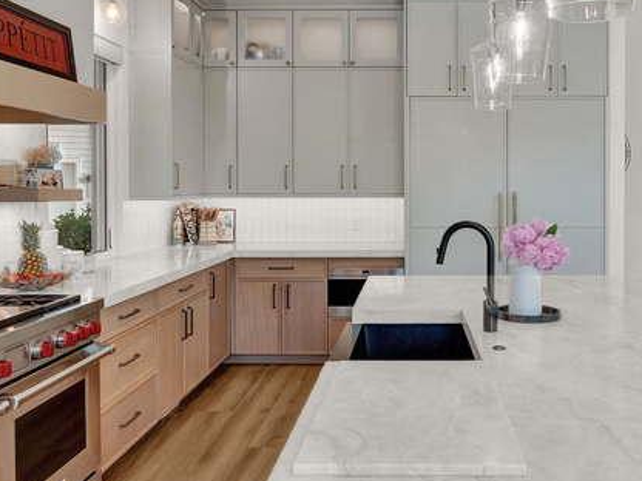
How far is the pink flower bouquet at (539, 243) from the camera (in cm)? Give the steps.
Opposite edges: (501, 250), (569, 250)
Real span ≈ 21.7 cm
Span in pixels = 569 − 501 = 68 px
Focal length ≈ 690 px
Distance from the camera = focal length × real span ÷ span in pixels = 690 × 21.7 ÷ 68 = 220.2 cm
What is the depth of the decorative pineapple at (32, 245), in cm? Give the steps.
Opposite edges: (33, 221), (31, 277)
Real span ≈ 25.1 cm
Span in pixels = √((33 − 31)² + (277 − 221)²) = 56 px
Distance from the camera = focal length × real span ÷ span in pixels = 690 × 25.1 ÷ 56 = 309.3 cm
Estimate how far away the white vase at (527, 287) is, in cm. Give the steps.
Opposite edges: (524, 264), (524, 317)
Real span ≈ 17.3 cm
Span in pixels = 317 − 264 = 53 px
Distance from the camera = focal length × real span ÷ span in pixels = 690 × 17.3 ÷ 53 = 225.2 cm
